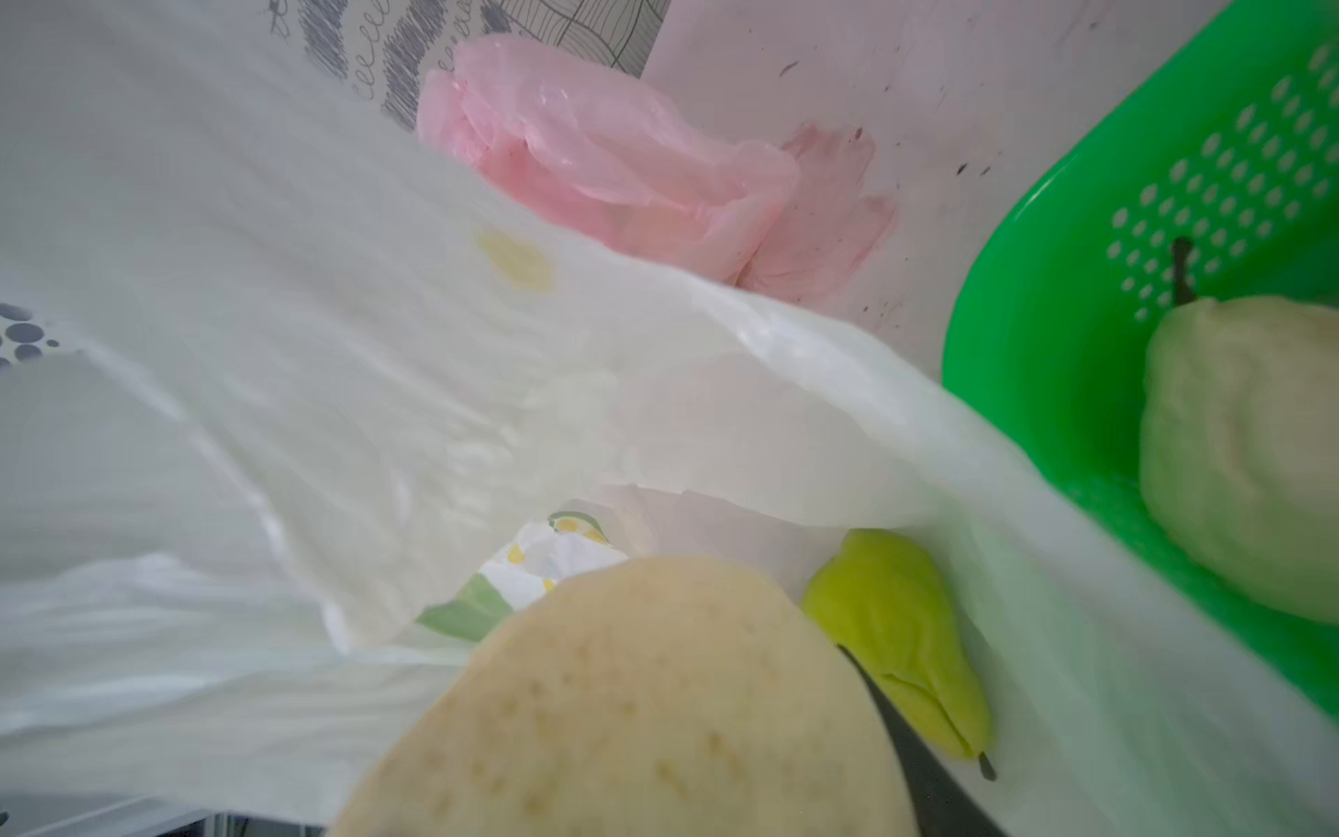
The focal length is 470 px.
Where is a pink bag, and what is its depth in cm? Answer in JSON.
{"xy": [574, 137], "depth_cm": 22.9}
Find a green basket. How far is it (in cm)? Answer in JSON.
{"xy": [1211, 161], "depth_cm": 12.8}
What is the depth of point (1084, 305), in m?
0.150
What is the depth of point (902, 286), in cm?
25.2
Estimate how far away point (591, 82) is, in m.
0.226
